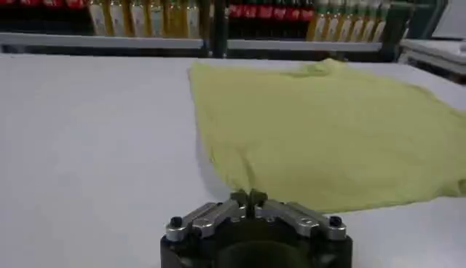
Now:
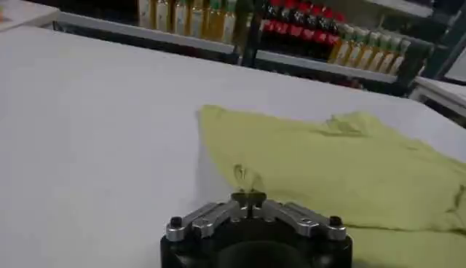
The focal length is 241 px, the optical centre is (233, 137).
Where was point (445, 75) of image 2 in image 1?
[433, 34]
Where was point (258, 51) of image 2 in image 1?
[229, 40]
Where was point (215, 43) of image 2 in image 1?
[182, 40]
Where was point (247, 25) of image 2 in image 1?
[211, 15]
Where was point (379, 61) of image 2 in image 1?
[360, 30]
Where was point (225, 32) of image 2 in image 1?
[190, 26]
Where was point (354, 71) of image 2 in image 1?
[336, 45]
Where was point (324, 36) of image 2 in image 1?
[297, 12]
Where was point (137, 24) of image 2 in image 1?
[93, 33]
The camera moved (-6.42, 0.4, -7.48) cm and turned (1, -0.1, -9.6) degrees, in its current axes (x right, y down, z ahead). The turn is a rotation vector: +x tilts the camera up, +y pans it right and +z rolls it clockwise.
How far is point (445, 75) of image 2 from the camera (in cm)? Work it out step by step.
Same point in image 1: (433, 34)
Lens distortion: small
Corrected for the turn = (433, 34) rotated by (-1, 0.1, 9.6) degrees = (446, 73)
Disparity in y = 73 - 75 = -2 px, too small to triangulate
Estimated depth ≈ 217.0 cm
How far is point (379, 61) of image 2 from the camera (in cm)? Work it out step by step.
Same point in image 1: (360, 30)
Lens distortion: small
Corrected for the turn = (360, 30) rotated by (-1, 0.1, 9.6) degrees = (375, 57)
Disparity in x = 375 - 379 = -4 px, too small to triangulate
Estimated depth ≈ 132.6 cm
